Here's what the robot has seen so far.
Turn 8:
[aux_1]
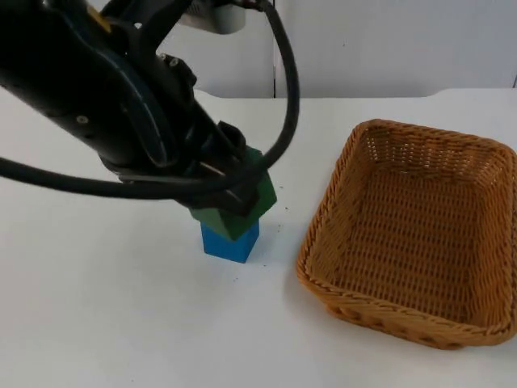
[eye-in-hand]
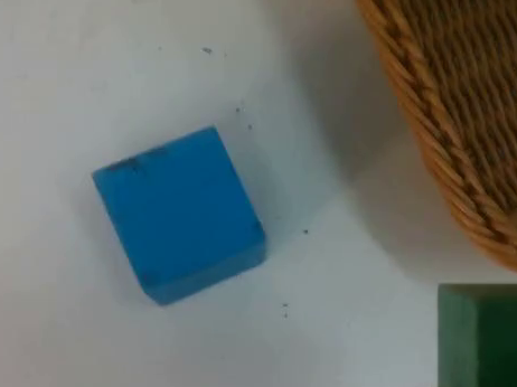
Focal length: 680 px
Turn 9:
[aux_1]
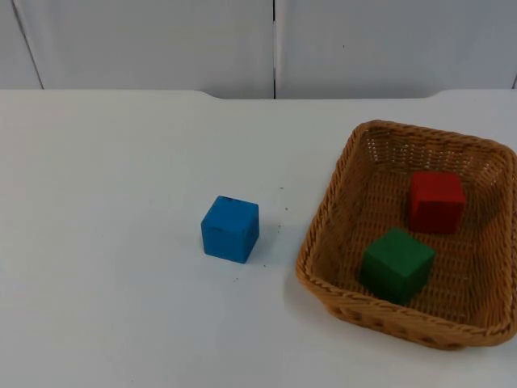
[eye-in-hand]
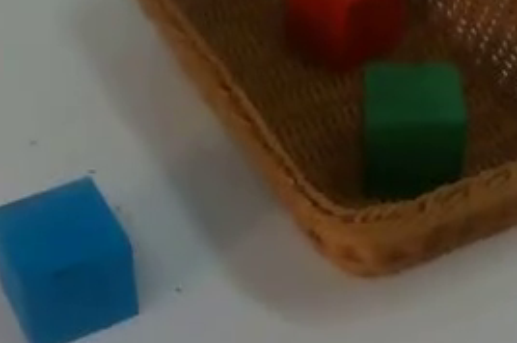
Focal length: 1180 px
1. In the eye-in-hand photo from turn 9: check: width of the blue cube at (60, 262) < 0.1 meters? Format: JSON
{"answer": true}
